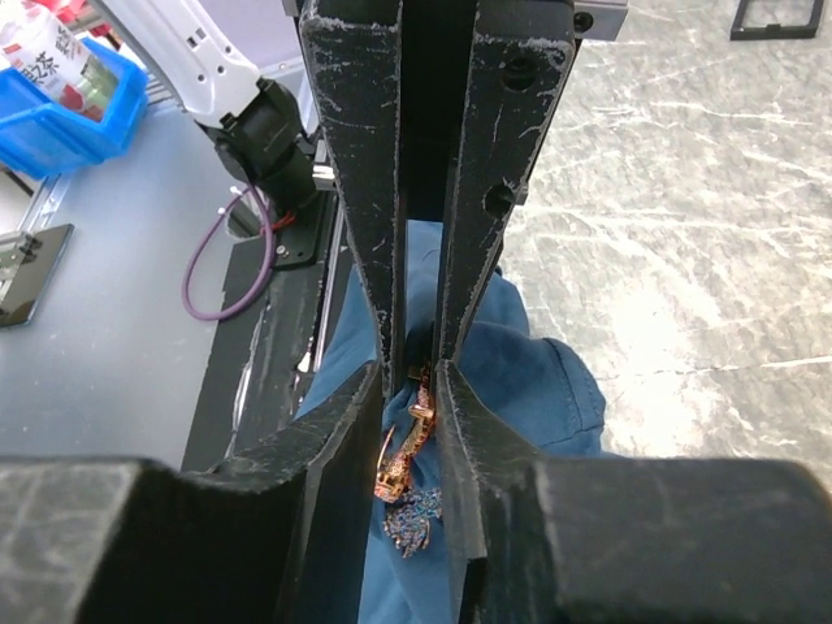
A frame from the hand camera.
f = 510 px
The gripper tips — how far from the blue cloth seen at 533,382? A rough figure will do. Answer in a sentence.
That's about 5 centimeters.
